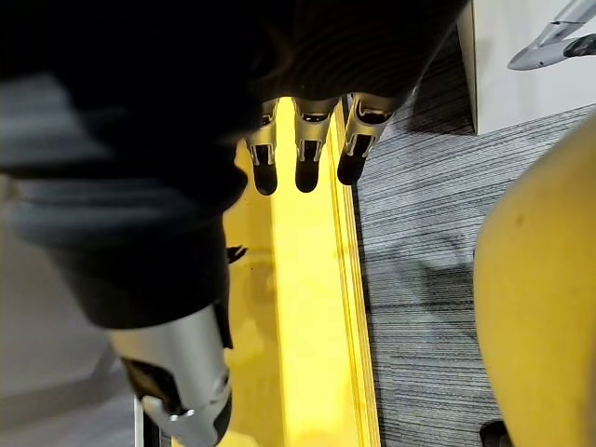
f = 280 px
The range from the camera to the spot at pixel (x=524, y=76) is 342 mm.
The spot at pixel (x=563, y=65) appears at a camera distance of 323 mm.
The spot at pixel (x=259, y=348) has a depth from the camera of 483 mm.
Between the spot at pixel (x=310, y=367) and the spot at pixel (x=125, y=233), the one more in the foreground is the spot at pixel (x=125, y=233).
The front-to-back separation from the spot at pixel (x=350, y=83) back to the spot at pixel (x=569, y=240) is 29 mm.
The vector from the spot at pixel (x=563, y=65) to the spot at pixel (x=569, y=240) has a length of 376 mm.
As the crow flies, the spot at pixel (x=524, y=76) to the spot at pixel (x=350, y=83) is 416 mm.
